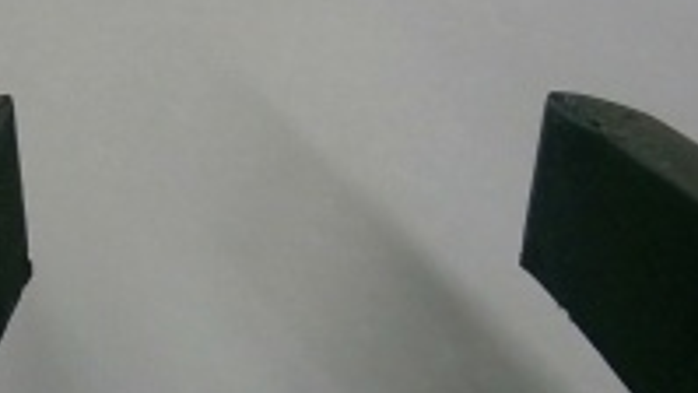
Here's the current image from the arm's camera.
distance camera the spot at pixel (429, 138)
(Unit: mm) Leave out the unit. 155
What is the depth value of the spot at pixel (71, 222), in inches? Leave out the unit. 6.0
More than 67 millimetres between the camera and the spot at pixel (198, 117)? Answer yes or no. Yes
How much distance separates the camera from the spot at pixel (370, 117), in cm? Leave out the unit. 15.8
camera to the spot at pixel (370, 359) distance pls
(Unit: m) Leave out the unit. 0.137
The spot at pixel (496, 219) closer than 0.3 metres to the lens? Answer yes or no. Yes
